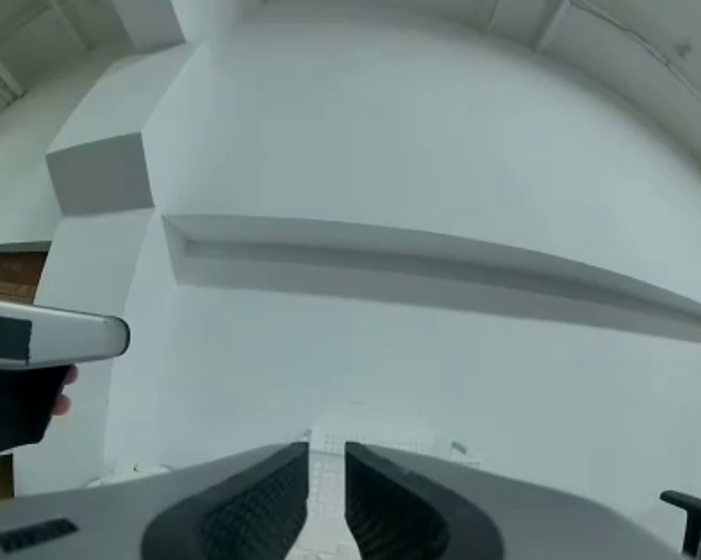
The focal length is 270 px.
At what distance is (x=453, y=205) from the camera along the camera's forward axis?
2.359 ft

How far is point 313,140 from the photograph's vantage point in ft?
2.493

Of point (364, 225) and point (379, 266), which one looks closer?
point (364, 225)

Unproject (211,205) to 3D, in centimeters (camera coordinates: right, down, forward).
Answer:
(-36.2, -20.4, 65.3)

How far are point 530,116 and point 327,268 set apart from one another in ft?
3.456

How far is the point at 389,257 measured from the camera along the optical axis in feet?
2.702

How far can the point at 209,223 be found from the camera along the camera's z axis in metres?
0.686

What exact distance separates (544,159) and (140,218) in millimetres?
1313

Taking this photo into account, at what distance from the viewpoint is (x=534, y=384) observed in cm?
72.8

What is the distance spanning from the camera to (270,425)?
62.0 centimetres

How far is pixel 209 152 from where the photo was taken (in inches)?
28.30

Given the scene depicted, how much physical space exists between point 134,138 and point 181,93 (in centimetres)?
24.0

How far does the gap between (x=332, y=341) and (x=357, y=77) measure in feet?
3.106

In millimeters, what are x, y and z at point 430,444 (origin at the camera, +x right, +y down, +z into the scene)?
(229, 442, 641)

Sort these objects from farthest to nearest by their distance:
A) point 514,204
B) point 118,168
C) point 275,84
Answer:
point 275,84
point 514,204
point 118,168

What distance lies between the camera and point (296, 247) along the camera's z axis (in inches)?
31.74

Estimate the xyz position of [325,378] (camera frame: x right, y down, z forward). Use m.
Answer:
(-0.064, 0.263, 0.680)

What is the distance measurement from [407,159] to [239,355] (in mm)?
733

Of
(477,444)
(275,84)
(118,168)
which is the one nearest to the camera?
(118,168)

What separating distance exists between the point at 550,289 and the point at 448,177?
53.7 centimetres

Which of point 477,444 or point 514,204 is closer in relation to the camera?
point 477,444

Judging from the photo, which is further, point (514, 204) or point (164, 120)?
point (514, 204)

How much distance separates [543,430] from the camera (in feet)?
2.226
